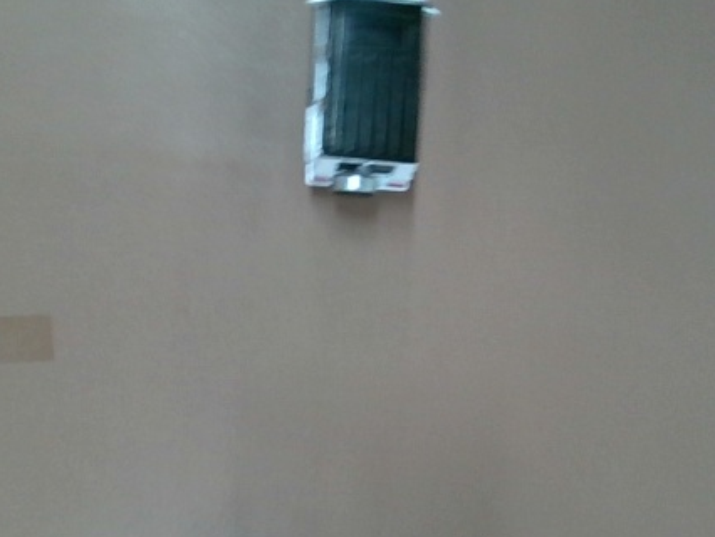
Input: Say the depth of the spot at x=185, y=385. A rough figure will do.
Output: Maybe 13in.
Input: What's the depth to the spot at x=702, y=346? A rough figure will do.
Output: About 14in.
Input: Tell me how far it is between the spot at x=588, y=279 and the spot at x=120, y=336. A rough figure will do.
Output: About 10in.
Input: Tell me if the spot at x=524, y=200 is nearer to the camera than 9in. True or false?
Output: false
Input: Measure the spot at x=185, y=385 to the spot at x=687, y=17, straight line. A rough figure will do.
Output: Looks like 13in.
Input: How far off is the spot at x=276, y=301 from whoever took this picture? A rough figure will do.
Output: Estimated at 13in.
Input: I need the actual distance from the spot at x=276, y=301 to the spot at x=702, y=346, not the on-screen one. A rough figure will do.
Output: approx 9in
